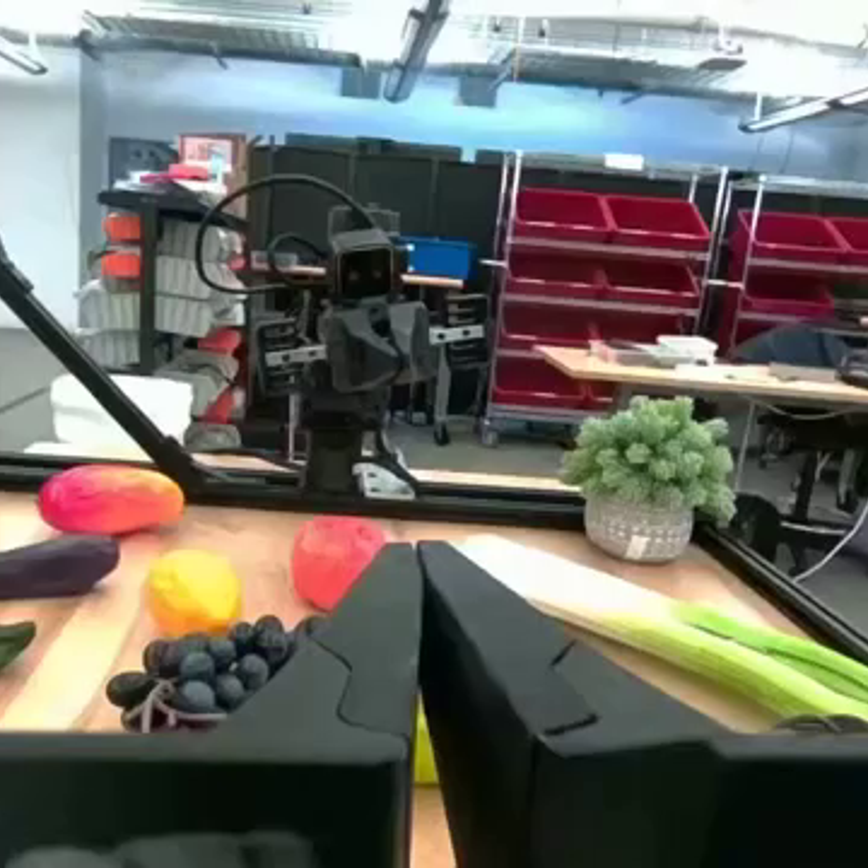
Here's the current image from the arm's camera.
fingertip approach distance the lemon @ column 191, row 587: 32.3 cm
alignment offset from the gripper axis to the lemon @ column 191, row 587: Left by 10.0 cm, down by 20.0 cm
